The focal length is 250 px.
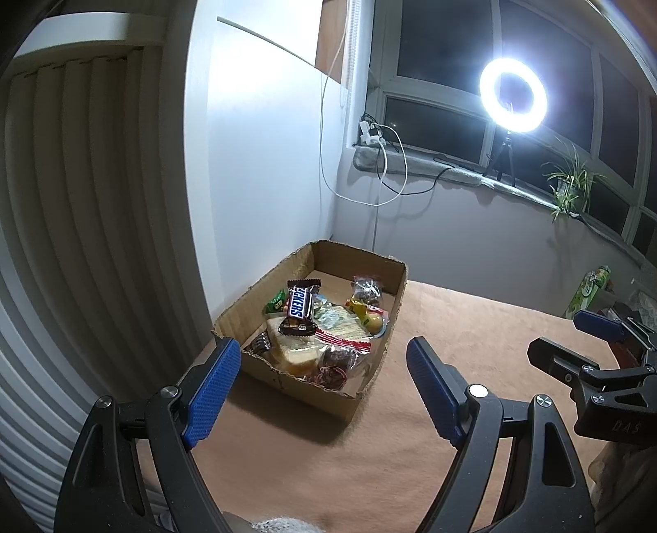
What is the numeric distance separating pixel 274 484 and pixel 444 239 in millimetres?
838

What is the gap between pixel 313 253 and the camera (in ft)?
1.428

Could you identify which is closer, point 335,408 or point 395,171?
point 335,408

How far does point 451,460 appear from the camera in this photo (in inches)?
7.02

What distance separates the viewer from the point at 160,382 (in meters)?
0.354

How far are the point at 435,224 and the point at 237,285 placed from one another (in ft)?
2.228

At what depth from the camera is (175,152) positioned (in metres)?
0.186

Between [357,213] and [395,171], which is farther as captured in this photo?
[357,213]

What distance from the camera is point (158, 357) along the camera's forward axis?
34.5cm

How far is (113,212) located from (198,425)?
11.54 inches

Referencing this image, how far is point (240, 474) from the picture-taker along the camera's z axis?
6.39 inches

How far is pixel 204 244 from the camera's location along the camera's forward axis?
0.255 meters

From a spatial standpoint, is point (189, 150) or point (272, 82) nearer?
point (189, 150)

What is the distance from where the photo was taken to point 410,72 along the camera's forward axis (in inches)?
42.05

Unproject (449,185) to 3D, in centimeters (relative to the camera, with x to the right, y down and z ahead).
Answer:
(40.0, -28.1, 70.5)

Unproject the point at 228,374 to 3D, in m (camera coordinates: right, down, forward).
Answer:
(-0.040, 0.043, 0.095)

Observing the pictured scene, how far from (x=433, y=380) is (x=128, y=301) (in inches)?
14.65
